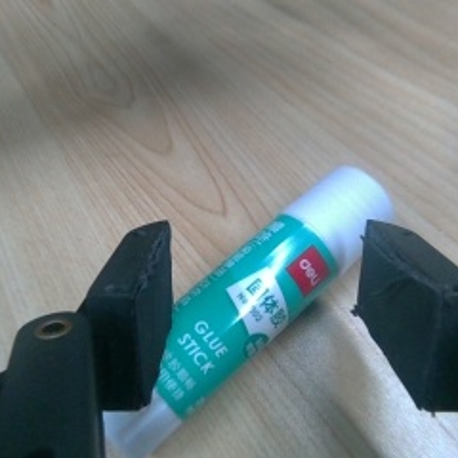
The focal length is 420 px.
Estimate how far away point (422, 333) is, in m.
0.072
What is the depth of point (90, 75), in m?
0.201
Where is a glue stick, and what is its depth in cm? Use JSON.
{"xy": [277, 287], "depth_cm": 10.5}
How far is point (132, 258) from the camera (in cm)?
8.1
